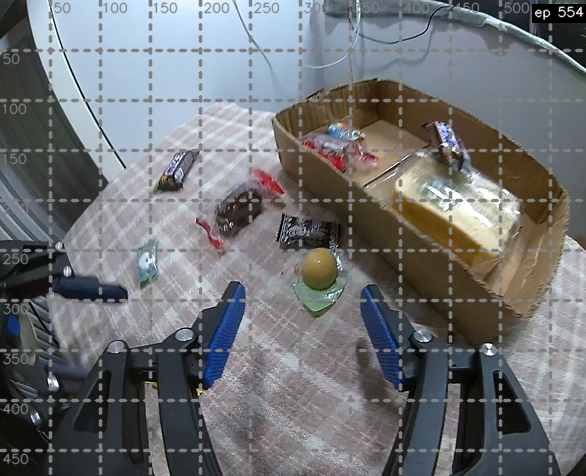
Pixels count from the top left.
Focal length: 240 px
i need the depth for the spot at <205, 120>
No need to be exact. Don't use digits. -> thirty-eight centimetres
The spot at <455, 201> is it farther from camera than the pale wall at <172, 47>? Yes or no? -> no
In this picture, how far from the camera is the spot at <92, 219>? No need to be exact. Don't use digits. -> twenty-eight centimetres
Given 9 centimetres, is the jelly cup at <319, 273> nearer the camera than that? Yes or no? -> no
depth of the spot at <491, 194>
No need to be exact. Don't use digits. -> fifteen centimetres
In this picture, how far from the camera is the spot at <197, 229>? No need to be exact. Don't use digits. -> twenty-three centimetres
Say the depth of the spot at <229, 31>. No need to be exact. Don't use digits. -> thirty-six centimetres
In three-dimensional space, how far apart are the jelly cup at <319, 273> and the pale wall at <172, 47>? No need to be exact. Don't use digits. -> forty-six centimetres
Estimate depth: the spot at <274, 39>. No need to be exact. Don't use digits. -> forty-five centimetres
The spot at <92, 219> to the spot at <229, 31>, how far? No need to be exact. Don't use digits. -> forty-five centimetres
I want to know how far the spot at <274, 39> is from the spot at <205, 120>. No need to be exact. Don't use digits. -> thirty centimetres
